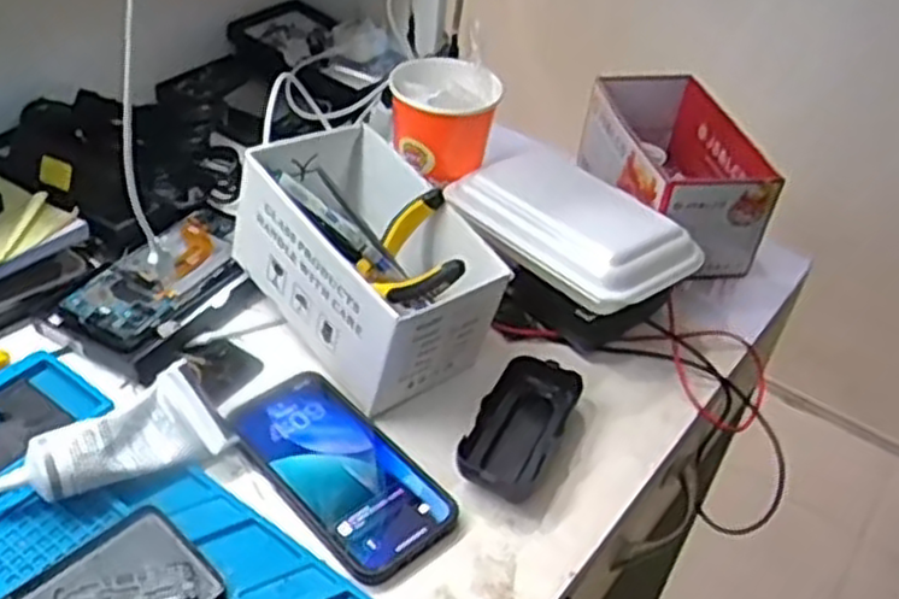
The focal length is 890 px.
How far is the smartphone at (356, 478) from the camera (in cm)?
54.4
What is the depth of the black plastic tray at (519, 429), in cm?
57.3
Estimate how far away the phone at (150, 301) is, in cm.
65.8
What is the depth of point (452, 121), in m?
0.672
